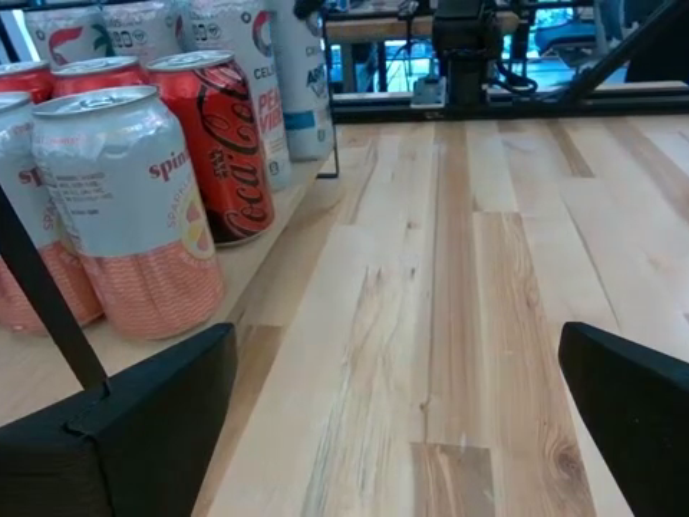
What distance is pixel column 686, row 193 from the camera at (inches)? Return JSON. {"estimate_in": 18.1}
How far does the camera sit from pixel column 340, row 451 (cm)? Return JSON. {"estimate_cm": 25.1}
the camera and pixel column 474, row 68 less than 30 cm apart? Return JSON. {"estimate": false}
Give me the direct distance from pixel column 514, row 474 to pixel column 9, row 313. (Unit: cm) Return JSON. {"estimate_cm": 28.8}
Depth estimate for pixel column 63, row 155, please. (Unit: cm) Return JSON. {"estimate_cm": 20.8}
